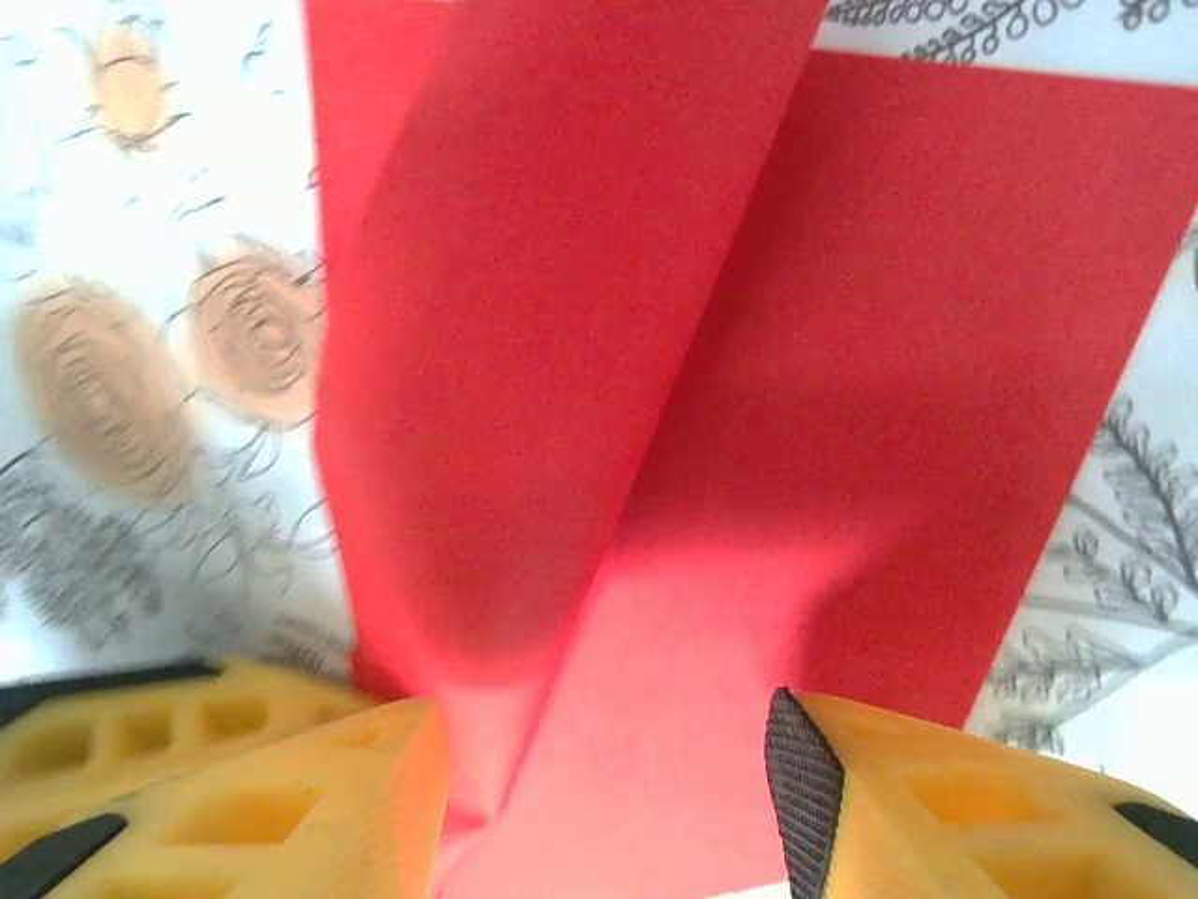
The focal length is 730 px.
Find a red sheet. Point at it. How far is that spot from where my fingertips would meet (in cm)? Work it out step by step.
Where the fingertips would meet: pixel (613, 727), depth ≈ 9.3 cm
Red sheet: pixel (809, 487), depth ≈ 8.7 cm
Ahead = object depth − fingertip depth = 8.7 − 9.3 = -0.6 cm
Right of the fingertips ≈ 2.3 cm
Down from the fingertips ≈ -3.1 cm
Total distance = √(ahead² + right² + down²) = √((-0.6)² + 2.3² + (-3.1)²) = 3.9 cm
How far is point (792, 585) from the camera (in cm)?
9.3
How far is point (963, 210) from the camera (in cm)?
7.2
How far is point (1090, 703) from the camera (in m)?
0.09
